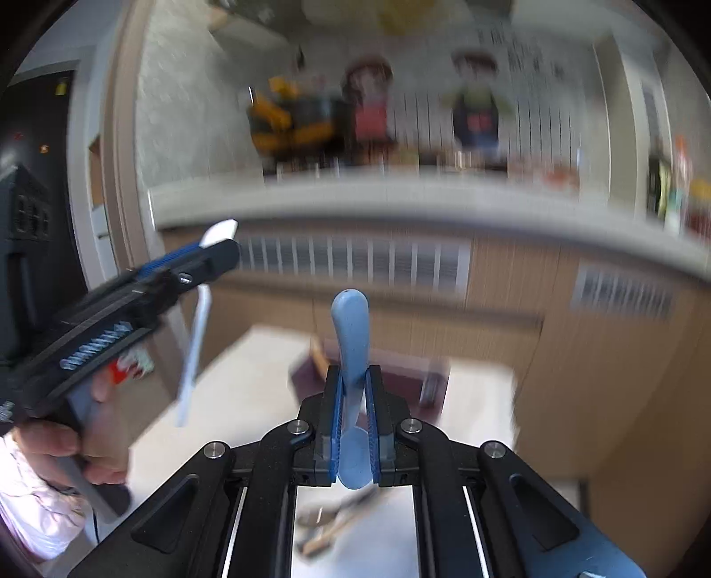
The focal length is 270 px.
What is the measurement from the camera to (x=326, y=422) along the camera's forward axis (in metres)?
0.079

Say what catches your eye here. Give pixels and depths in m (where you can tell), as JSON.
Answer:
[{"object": "pale pink sleeve", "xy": [31, 503]}, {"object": "blue spoon", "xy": [351, 338], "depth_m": 0.099}, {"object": "white spoon", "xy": [196, 351]}, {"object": "dark tray", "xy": [400, 378], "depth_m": 0.342}]

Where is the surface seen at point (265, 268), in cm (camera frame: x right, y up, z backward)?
(-18.6, 7.0, -55.1)

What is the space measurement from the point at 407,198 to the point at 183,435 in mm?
508

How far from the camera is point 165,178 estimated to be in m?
0.606

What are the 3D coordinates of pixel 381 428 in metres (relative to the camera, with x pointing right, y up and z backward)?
(0.008, -0.037, -0.075)

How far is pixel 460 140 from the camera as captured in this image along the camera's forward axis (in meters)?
0.760

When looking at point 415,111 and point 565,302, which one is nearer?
point 565,302

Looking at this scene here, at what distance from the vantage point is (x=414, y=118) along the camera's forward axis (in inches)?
30.69

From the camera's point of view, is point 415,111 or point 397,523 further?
point 415,111

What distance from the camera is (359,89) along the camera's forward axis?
0.782m

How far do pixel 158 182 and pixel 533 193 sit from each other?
88.5cm

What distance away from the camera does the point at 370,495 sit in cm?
26.9

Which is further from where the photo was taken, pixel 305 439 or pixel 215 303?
pixel 215 303

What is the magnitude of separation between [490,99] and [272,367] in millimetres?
1026

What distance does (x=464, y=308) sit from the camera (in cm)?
43.7

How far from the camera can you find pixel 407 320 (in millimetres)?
486

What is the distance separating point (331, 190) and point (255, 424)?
384 mm
